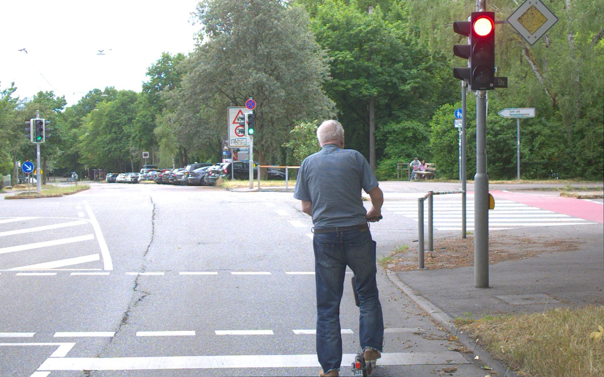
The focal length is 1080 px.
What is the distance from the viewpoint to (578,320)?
8688mm

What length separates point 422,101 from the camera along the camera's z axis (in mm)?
61407

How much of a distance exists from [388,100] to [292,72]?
11268 mm

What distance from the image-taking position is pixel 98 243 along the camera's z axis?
1844cm

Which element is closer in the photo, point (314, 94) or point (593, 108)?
point (593, 108)

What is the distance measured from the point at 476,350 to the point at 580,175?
3591cm

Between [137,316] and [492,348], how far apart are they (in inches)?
154

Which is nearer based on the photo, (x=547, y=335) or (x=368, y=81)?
(x=547, y=335)

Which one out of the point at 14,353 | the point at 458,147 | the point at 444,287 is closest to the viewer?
the point at 14,353

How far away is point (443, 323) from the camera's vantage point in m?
10.2

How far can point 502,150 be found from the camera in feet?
143

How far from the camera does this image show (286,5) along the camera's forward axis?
172 ft

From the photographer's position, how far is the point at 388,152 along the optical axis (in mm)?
64931

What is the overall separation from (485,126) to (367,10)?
2073 centimetres

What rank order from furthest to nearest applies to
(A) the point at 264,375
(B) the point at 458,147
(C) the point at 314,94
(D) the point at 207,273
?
(C) the point at 314,94 → (B) the point at 458,147 → (D) the point at 207,273 → (A) the point at 264,375

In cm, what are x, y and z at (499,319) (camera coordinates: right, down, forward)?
(183, 123, 991)

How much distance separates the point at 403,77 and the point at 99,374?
2125 inches

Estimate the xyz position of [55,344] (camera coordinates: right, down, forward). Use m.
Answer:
(-2.04, 1.33, 9.01)

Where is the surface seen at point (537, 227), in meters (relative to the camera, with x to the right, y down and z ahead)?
(5.10, 0.93, 23.15)

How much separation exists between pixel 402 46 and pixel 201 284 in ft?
161

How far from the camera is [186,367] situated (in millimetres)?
8101

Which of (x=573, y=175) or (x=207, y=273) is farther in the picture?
(x=573, y=175)

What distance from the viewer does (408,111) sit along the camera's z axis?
61.9 m
